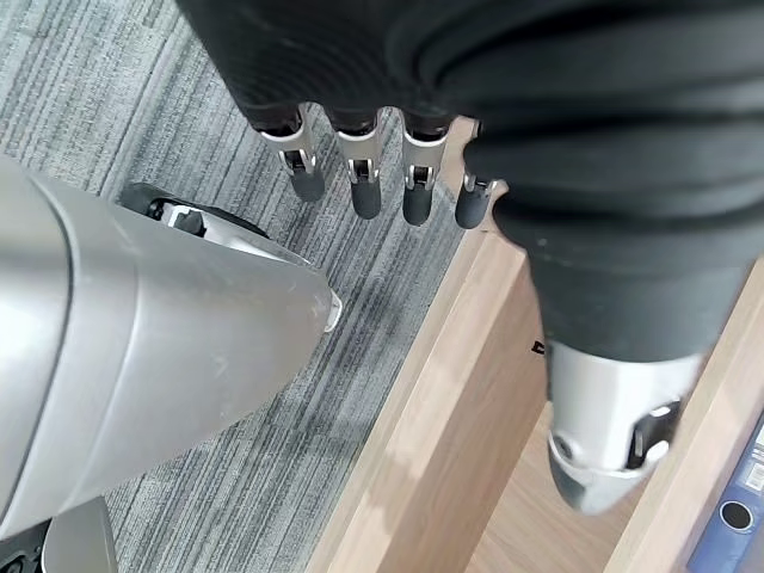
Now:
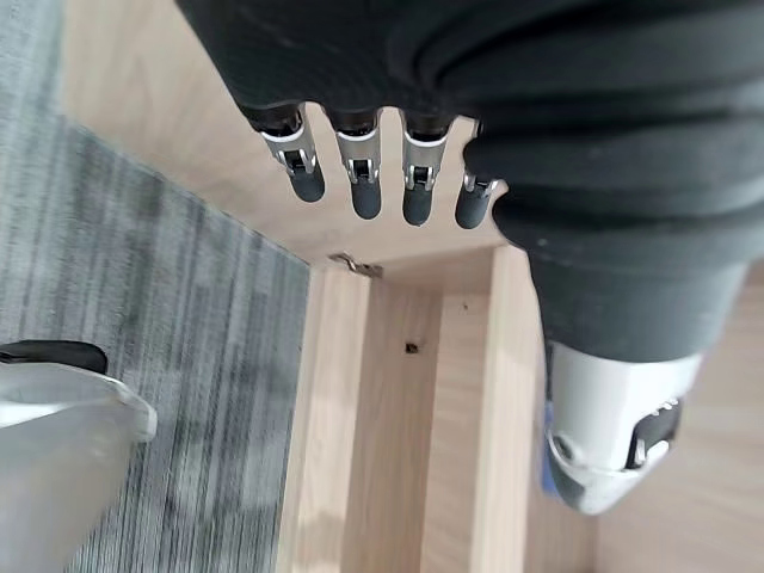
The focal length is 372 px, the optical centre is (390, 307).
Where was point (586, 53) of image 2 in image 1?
on the gripper
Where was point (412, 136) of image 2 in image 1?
on the gripper
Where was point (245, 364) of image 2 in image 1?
[377, 300]
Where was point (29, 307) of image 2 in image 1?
[227, 178]
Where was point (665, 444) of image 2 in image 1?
on the gripper
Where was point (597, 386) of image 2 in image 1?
on the gripper
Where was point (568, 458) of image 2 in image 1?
on the gripper
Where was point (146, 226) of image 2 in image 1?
hidden
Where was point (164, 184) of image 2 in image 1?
hidden
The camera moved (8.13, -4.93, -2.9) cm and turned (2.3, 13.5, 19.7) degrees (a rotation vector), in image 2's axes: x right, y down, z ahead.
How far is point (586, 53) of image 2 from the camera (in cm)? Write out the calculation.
Match in image 1: it moves with the camera, so can't triangulate
Estimated depth ≈ 4.0 cm
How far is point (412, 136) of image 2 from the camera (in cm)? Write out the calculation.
Match in image 1: it moves with the camera, so can't triangulate
Estimated depth ≈ 13.2 cm
